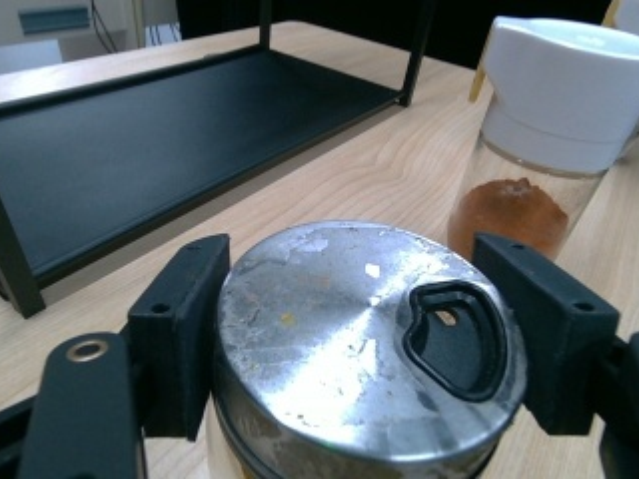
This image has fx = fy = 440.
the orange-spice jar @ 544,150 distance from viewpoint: 9.6 inches
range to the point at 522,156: 9.9 inches
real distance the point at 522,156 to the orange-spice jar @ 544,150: 0.5 inches
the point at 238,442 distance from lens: 2.9 inches
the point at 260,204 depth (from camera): 13.9 inches
